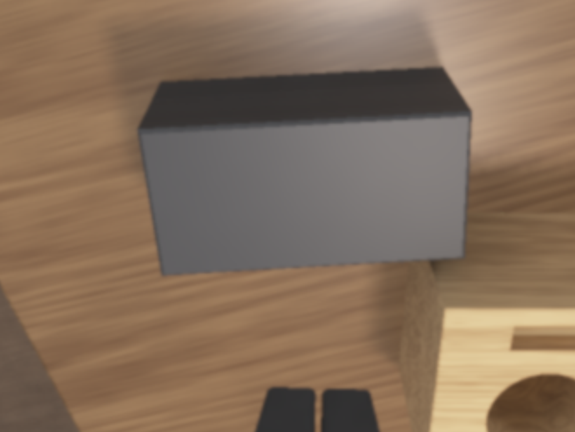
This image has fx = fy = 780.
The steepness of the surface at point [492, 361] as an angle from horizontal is 0°.
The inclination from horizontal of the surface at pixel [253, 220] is 0°.
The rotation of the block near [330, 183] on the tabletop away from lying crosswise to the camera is 4°.
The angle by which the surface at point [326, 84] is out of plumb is 0°.
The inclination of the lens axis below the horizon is 64°.
